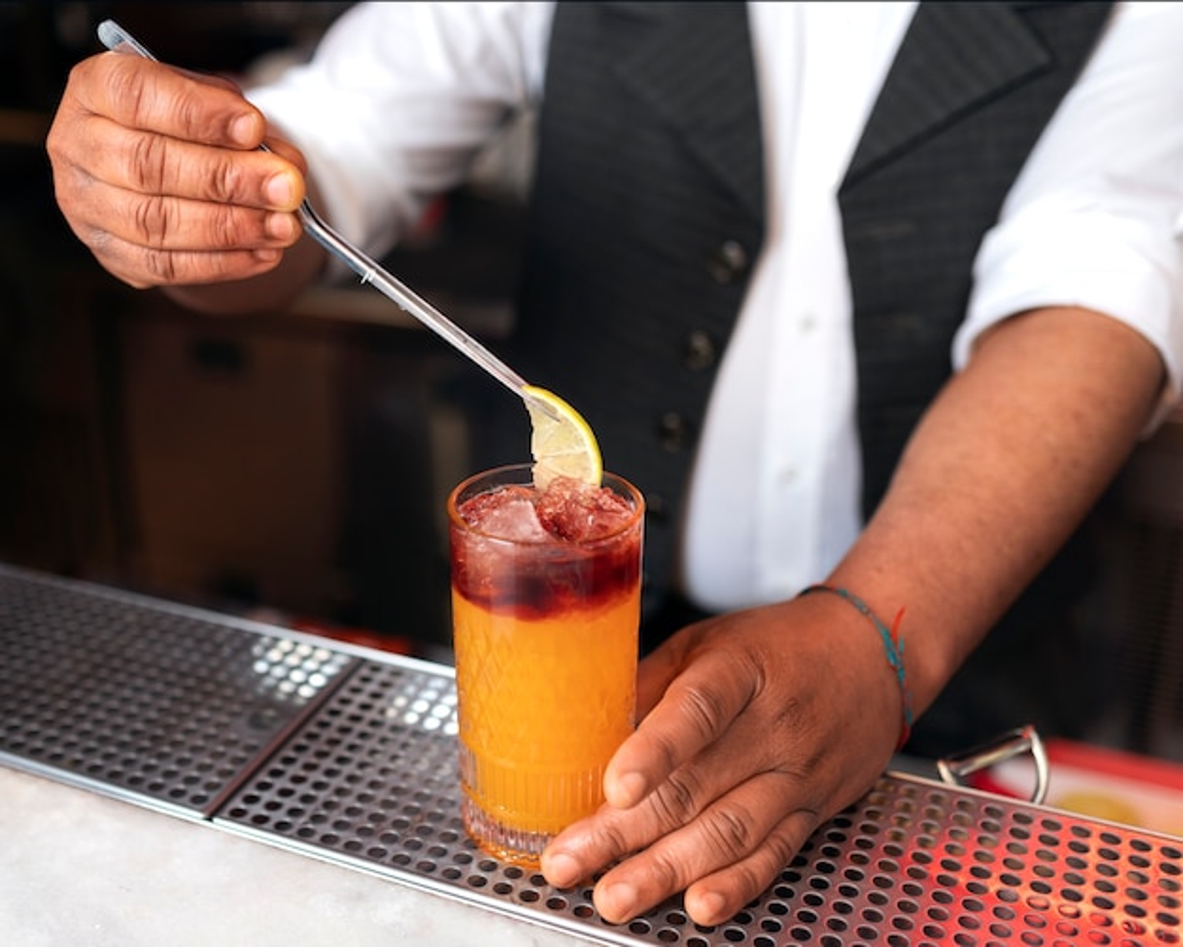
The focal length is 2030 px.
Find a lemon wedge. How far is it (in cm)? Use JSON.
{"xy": [560, 441], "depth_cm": 76.4}
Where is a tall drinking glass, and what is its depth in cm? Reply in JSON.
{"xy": [539, 651], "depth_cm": 72.4}
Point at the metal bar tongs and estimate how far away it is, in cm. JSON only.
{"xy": [360, 258], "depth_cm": 74.9}
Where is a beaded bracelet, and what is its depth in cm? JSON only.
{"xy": [887, 645], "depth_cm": 83.6}
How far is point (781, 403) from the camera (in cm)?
111.2
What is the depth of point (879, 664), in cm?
82.8
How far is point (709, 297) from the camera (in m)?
1.09
